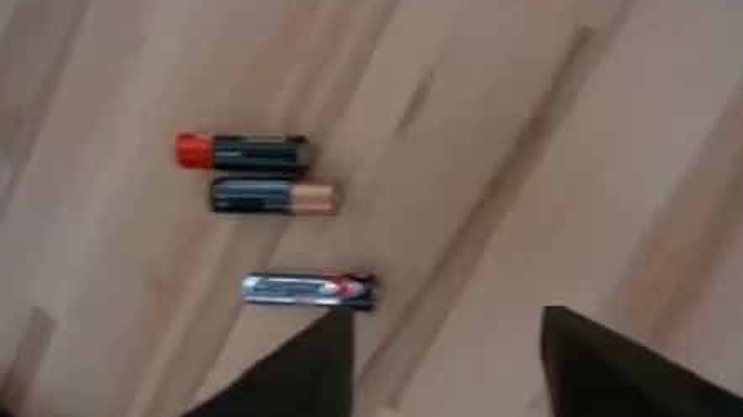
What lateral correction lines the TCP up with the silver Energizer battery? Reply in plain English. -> I'd say 5.5 cm to the left.
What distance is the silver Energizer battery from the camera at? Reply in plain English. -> Roughly 20.2 cm.
